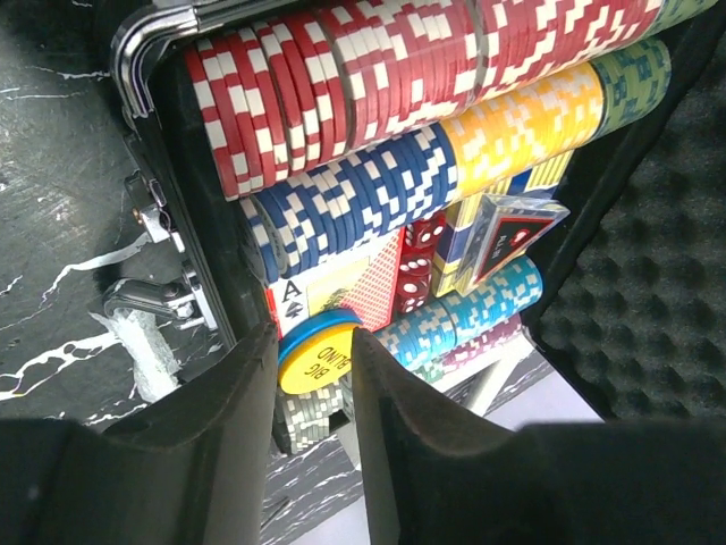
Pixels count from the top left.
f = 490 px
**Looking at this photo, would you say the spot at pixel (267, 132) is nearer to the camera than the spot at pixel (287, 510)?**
Yes

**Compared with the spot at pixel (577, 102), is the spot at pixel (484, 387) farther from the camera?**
Yes

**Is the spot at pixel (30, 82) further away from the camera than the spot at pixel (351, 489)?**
No

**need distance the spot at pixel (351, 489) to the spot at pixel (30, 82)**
Approximately 71.4 cm

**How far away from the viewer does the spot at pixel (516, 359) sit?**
Approximately 51.7 cm

